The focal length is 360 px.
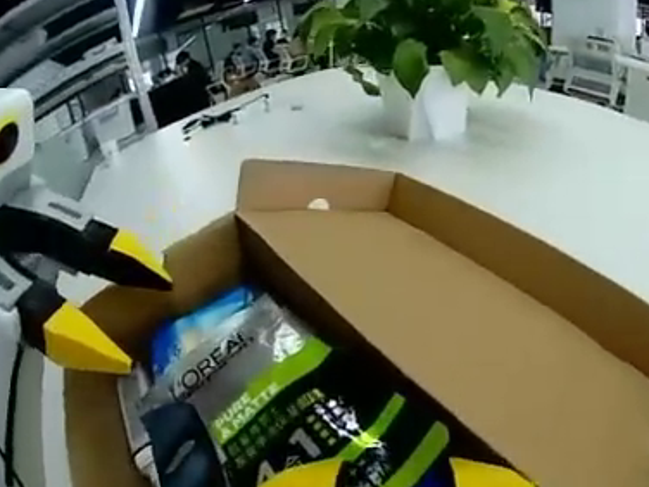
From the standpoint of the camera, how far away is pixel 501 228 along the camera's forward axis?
24.3cm

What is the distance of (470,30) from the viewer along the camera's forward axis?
407mm

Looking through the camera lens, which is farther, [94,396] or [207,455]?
[94,396]

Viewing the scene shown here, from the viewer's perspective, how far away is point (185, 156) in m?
0.842

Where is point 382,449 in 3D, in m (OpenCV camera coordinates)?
(0.018, 0.070, 0.109)

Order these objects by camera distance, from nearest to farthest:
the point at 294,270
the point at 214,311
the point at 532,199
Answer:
1. the point at 294,270
2. the point at 214,311
3. the point at 532,199

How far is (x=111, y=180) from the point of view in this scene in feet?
3.038

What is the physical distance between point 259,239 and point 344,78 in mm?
1228

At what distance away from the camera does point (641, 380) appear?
14.1 centimetres

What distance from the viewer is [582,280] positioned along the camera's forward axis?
0.190m

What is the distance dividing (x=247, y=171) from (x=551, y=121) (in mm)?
618

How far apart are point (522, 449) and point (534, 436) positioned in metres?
0.011

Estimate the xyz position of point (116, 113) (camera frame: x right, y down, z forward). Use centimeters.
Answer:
(-126.4, -81.2, 182.3)

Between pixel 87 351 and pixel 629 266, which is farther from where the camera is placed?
pixel 629 266

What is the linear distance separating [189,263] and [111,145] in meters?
1.212

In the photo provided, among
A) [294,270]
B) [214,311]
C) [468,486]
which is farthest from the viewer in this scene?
[214,311]

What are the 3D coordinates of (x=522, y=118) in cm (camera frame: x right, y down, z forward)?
(37.5, -26.6, 61.8)

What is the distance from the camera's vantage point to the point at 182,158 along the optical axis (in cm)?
83.8

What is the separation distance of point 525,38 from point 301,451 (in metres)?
0.577

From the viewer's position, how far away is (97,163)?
1341 millimetres

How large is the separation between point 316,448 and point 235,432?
0.154ft

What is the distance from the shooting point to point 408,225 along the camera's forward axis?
0.317 metres

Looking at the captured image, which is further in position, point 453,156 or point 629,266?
point 453,156
